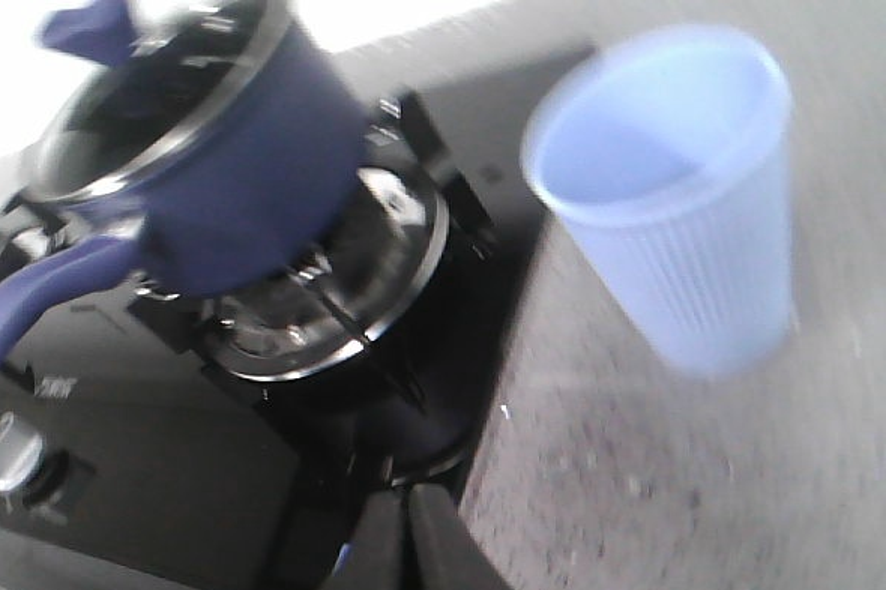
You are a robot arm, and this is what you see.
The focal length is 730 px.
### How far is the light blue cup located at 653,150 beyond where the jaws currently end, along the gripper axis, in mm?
About 191 millimetres.

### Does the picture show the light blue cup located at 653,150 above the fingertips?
Yes.

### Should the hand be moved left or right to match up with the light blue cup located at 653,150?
Should be right.

